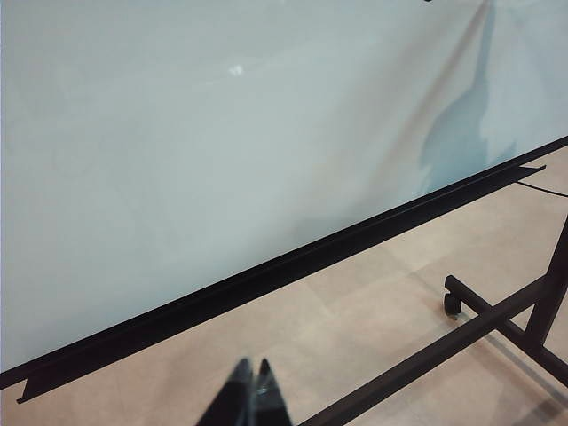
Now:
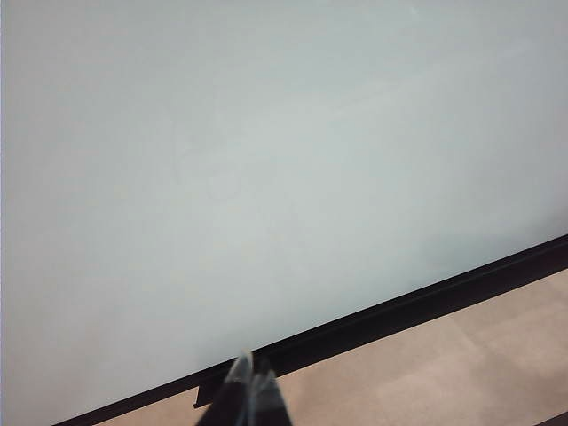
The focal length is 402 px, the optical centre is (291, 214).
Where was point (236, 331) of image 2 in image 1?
[76, 311]
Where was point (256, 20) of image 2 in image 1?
out of view
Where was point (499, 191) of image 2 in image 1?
[346, 163]
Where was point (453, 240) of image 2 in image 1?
[306, 209]
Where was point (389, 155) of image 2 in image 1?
[244, 121]
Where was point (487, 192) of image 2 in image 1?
[336, 163]
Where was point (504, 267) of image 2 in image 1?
[350, 234]
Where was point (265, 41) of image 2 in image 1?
out of view
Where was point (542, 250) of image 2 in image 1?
[382, 219]
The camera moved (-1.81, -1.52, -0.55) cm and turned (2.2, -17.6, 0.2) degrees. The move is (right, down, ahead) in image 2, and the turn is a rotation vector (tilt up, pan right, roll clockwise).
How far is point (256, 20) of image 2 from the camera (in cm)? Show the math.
Match in image 1: out of view, so can't triangulate
Estimated depth ≈ 28.3 cm
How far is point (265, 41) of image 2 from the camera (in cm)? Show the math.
Match in image 1: out of view, so can't triangulate
Estimated depth ≈ 28.9 cm
